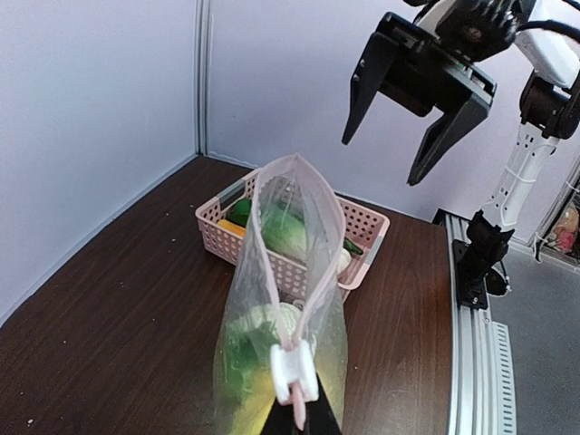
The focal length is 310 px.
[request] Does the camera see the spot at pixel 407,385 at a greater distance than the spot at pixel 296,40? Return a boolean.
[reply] false
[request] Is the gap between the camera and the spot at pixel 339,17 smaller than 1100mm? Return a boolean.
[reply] true
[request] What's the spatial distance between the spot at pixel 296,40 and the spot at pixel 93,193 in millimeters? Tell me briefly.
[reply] Around 570mm, point to point.
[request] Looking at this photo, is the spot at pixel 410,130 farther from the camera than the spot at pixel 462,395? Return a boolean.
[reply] true
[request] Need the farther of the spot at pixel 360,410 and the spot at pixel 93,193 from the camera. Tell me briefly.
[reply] That would be the spot at pixel 93,193.
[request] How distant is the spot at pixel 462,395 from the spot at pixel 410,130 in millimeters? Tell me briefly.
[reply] It's about 575mm.
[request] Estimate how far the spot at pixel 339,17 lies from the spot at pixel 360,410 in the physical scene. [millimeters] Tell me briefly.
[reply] Straight line: 751mm.
